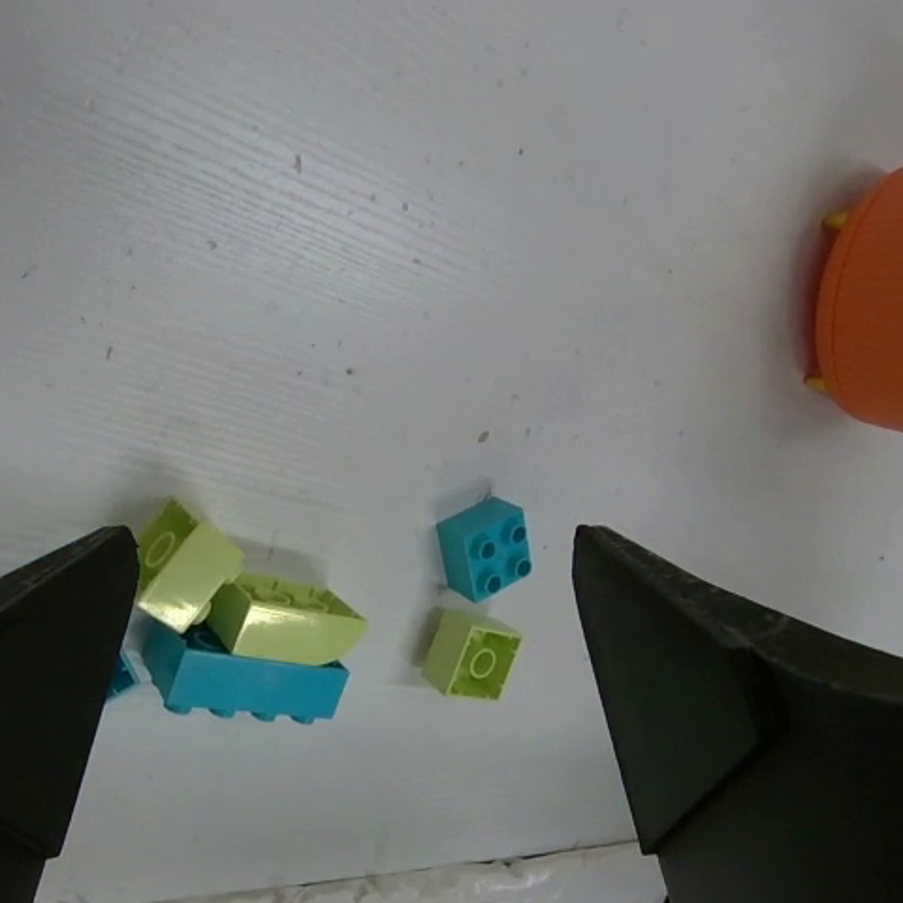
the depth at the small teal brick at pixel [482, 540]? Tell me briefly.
It's 29 cm away.
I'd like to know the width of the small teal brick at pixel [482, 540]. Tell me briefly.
I'd say 4 cm.
